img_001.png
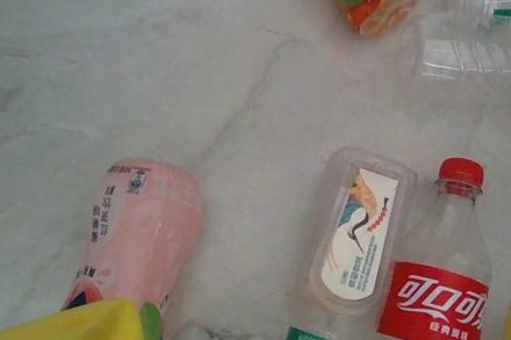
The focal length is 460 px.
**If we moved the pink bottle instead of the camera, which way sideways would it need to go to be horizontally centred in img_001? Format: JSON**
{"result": "right"}

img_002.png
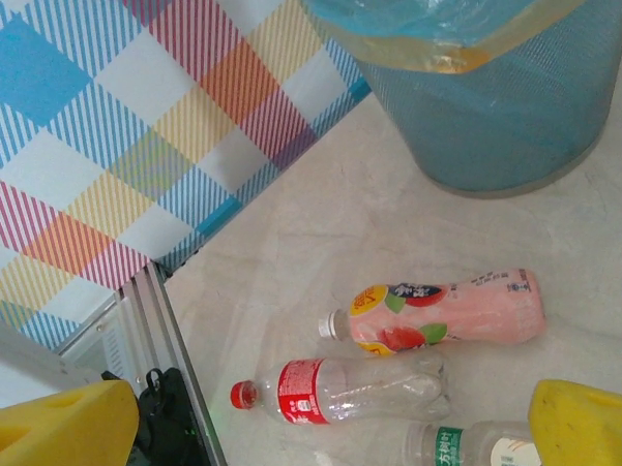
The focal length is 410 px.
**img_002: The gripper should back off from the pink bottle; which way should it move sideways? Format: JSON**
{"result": "left"}

